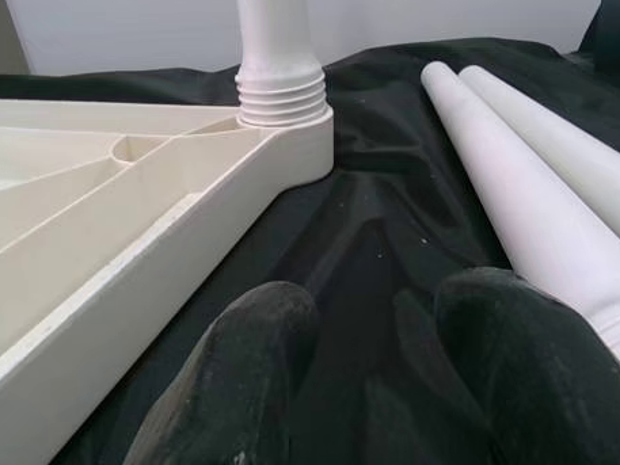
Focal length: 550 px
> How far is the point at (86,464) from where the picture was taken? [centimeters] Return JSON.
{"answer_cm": 14.0}
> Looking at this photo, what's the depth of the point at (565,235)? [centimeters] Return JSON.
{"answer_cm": 16.5}
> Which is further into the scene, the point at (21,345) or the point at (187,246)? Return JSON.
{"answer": "point at (187,246)"}
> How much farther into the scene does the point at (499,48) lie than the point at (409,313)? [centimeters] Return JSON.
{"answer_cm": 27.3}
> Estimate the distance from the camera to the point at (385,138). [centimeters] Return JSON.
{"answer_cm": 30.3}
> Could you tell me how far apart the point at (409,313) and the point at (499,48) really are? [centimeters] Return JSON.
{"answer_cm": 34.7}
